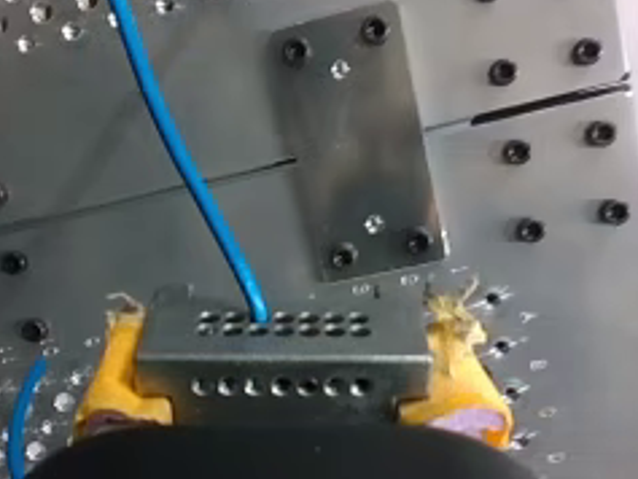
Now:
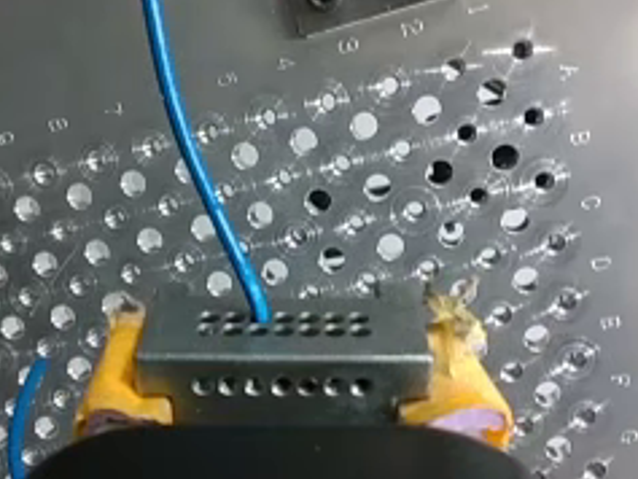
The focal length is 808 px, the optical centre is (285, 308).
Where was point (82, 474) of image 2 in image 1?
on the gripper
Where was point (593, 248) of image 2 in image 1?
[550, 447]
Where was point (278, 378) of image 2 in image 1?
moved
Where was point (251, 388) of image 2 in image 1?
moved
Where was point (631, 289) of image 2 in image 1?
out of view
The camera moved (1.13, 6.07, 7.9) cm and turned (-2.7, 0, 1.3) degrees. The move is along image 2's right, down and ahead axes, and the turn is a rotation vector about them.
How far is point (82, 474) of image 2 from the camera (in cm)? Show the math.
In image 1: it moves with the camera, so can't triangulate
Depth ≈ 8.5 cm
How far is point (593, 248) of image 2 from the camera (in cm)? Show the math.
In image 1: (550, 447)
Lens distortion: small
Corrected for the turn = (550, 447) rotated by (2.7, 0, -1.3) degrees = (551, 402)
Shift in y = 402 - 248 = 154 px
Pixels from centre = 402 - 308 = 94 px
Depth = (focal length × move down - pixels from centre × move ahead) / shift = (808 × 6.07 - 94 × 7.9) / 154 = (4904.56 - 742.6) / 154 = 4161.96 / 154 = 27.0 cm
